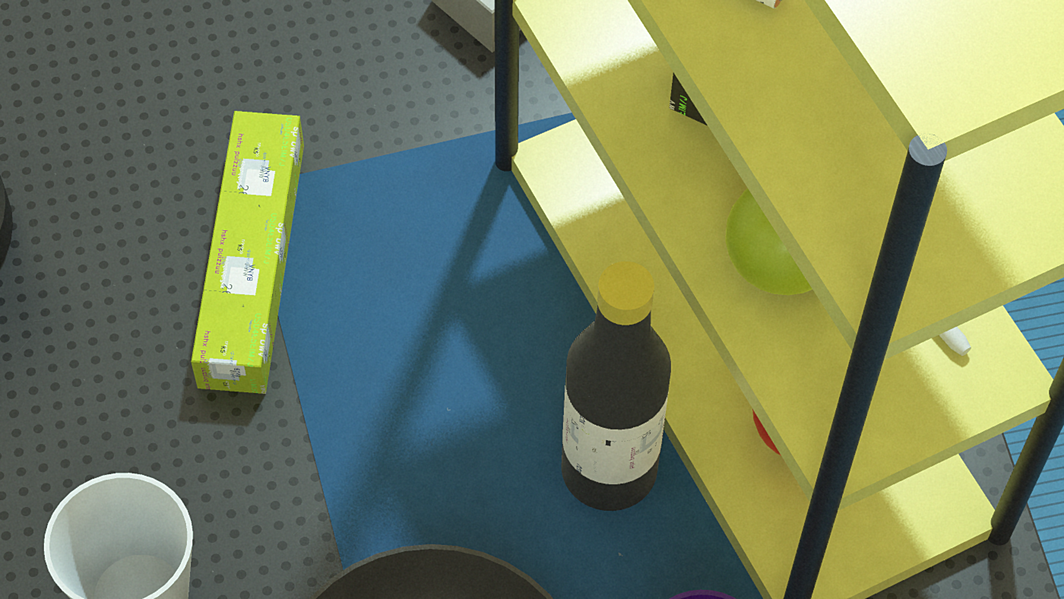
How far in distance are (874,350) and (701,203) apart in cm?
28.0

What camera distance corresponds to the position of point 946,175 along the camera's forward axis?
115.1cm

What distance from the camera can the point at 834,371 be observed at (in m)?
1.296

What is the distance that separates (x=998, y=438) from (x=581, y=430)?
0.939 feet

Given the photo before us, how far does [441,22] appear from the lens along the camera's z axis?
1.641 meters

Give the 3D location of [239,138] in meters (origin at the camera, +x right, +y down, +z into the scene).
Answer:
(-0.191, -0.105, 1.548)

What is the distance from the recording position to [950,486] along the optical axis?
1456mm

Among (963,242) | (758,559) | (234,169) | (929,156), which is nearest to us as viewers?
(929,156)

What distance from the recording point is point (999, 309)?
1316mm

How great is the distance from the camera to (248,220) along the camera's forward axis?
4.982 feet

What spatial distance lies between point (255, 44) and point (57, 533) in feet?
1.361

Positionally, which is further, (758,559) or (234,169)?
(234,169)

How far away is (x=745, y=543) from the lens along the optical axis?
143.6 cm

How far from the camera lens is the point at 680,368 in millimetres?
1493

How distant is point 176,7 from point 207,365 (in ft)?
0.988

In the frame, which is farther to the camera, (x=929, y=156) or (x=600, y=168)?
(x=600, y=168)

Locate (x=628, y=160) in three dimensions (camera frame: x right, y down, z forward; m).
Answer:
(0.055, -0.080, 1.360)
